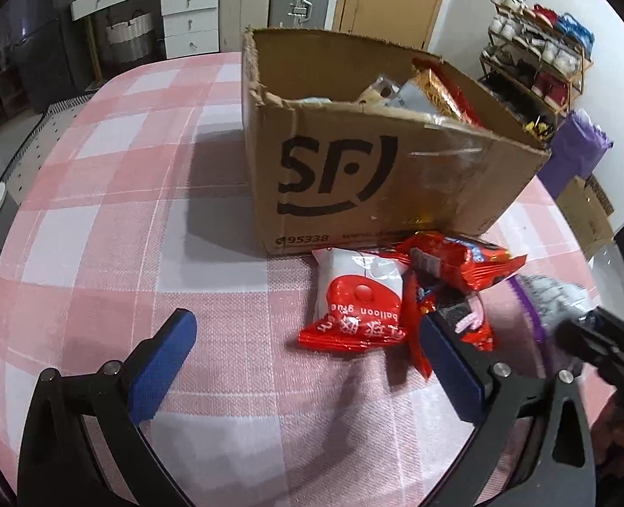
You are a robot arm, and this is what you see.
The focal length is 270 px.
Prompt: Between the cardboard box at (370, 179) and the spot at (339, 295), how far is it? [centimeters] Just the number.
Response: 6.3

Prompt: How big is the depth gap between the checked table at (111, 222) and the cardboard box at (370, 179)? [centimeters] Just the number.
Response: 4.5

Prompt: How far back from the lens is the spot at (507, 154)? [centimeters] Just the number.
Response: 12.0

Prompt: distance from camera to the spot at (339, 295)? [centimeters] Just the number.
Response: 14.3

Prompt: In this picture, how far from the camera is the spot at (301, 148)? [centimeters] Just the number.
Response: 10.5

